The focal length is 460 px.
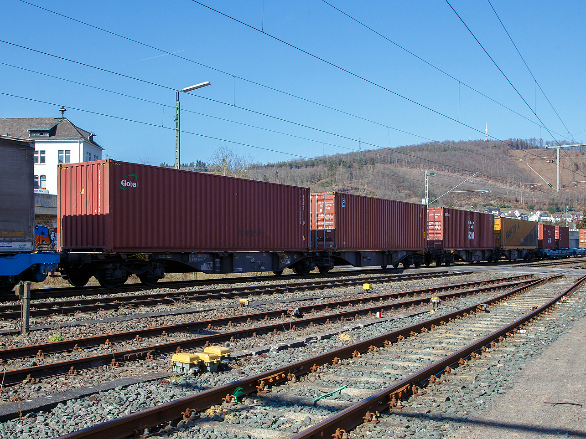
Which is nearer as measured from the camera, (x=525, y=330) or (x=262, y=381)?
(x=262, y=381)

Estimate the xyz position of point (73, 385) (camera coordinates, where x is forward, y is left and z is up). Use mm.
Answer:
(5059, 2399, -1814)

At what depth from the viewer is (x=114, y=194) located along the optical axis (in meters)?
13.4

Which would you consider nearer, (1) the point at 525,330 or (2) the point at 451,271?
(1) the point at 525,330

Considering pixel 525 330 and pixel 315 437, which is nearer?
pixel 315 437

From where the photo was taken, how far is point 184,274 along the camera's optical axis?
23.3 meters

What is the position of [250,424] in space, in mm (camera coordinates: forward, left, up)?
(3977, 365, -1768)

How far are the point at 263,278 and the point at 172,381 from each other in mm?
14379

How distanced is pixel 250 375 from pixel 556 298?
10.6 metres

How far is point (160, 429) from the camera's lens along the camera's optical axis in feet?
12.6

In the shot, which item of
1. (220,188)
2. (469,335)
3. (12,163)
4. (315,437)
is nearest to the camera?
(315,437)

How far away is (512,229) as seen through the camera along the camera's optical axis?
41060 millimetres

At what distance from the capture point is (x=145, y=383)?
5085mm

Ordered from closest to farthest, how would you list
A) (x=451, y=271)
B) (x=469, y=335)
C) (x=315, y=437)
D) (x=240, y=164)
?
(x=315, y=437), (x=469, y=335), (x=451, y=271), (x=240, y=164)

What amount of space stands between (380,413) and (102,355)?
12.0 ft

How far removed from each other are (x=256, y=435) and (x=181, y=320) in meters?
5.68

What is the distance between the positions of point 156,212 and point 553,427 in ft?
40.9

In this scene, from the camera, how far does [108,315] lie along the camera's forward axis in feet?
30.9

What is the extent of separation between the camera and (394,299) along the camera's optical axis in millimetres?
12857

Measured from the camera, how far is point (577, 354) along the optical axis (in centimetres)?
675

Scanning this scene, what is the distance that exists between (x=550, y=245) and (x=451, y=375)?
175ft

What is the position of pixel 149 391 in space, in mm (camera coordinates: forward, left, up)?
(4760, 1480, -1775)

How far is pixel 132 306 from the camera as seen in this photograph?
34.4 feet
